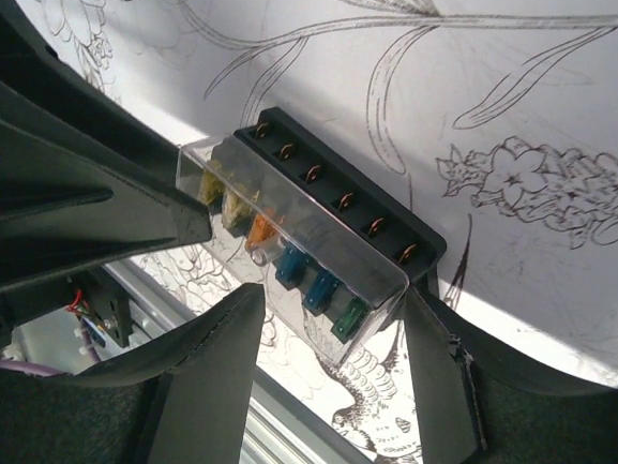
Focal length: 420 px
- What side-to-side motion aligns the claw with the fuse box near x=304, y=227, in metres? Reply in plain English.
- I'd say 0.006m left.
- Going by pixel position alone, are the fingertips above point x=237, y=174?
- No.
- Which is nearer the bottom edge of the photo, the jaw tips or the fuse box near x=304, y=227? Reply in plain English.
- The jaw tips are nearer the bottom of the photo than the fuse box near x=304, y=227.
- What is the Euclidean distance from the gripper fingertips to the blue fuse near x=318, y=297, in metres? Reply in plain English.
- 0.005m away.
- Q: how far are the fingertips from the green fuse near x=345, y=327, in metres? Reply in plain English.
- The fingertips are 0.015m from the green fuse near x=345, y=327.
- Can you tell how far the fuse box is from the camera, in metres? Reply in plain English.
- Looks like 0.146m.
